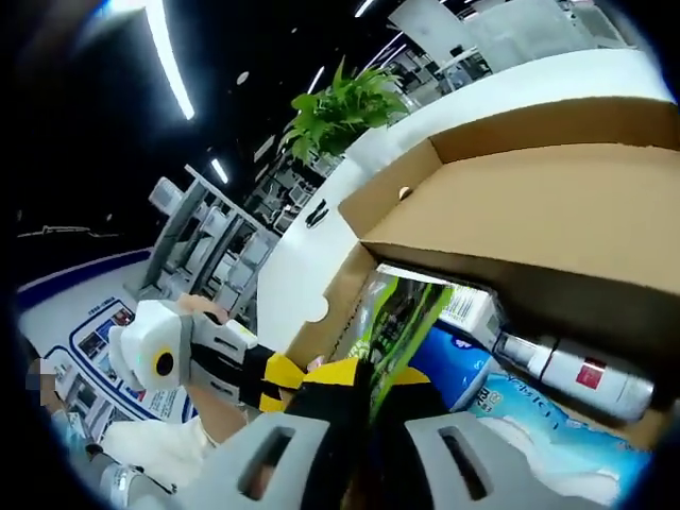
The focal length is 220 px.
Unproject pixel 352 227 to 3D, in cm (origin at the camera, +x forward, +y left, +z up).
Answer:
(21.0, 0.5, 2.9)

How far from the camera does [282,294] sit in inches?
26.35

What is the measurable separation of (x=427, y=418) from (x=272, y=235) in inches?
85.82

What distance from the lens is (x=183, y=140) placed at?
1942 mm

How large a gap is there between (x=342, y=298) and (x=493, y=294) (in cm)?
13.5

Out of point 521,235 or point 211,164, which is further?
point 211,164

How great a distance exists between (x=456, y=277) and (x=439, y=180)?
12.6 centimetres

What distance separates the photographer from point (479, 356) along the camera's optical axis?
10.0cm

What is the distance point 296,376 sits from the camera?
0.17 m

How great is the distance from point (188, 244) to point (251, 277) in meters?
1.56

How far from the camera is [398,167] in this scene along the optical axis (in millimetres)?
227

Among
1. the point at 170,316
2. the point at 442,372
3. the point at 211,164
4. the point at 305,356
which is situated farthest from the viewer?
the point at 211,164

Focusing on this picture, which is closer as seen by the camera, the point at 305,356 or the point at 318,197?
the point at 305,356

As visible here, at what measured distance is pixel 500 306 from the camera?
4.37 inches

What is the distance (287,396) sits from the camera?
0.16 meters

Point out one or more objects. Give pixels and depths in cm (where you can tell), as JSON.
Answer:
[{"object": "blue pack", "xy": [457, 368], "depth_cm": 10.2}, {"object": "bottle", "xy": [570, 372]}]

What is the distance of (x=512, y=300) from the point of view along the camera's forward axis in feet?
0.33

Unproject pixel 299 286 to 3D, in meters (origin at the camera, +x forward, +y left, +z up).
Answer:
(0.586, 0.159, -0.074)
